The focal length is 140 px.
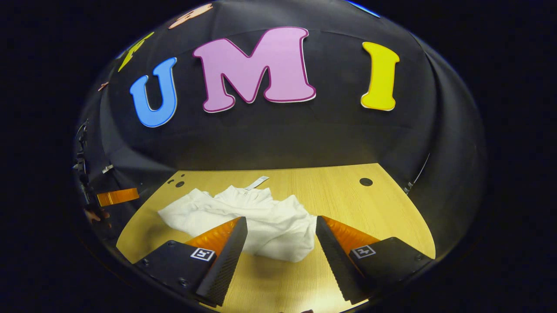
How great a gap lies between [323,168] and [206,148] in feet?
1.682

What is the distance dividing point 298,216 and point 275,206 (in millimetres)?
82

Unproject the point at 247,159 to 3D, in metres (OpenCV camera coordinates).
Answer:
(-0.133, -0.003, 0.575)

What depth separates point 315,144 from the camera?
1.697 feet

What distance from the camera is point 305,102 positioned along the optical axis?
39.6 centimetres

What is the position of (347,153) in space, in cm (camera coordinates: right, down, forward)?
(29.1, -3.0, 54.1)

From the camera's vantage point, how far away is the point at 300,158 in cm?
57.0

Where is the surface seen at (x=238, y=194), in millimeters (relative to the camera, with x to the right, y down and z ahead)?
(-149, 142, 475)

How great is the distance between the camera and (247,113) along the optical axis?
16.68 inches

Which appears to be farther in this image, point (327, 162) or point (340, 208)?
point (327, 162)

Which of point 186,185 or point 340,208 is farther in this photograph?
point 186,185

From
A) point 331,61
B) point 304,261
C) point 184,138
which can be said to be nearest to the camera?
point 304,261

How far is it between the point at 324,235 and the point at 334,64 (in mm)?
443

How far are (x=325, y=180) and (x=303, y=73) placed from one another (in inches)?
16.89

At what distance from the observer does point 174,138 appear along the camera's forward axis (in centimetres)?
47.5

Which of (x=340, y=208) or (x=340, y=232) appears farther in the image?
(x=340, y=208)

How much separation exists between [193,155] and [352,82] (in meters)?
0.702

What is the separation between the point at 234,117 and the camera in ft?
1.425

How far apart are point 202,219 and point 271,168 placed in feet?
1.220

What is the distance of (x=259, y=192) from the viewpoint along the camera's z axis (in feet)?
1.555

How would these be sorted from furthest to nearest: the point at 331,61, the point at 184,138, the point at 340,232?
the point at 184,138 > the point at 331,61 > the point at 340,232

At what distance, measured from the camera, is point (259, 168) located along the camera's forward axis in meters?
0.609

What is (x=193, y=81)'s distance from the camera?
31.5 cm
